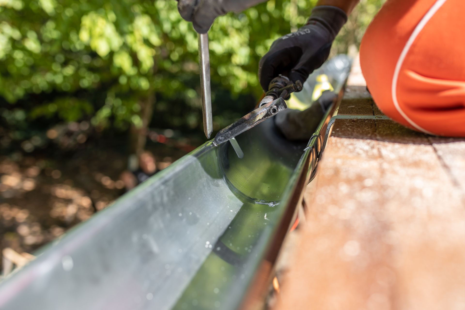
Camera distance of the black work glove at (302, 47)? Answer: about 646mm
How much distance separates the camera from the glove cuff at (329, 18)? Answer: about 690mm
How far from the camera would you say the flat chisel tool at (205, 83) is? Answer: about 499mm
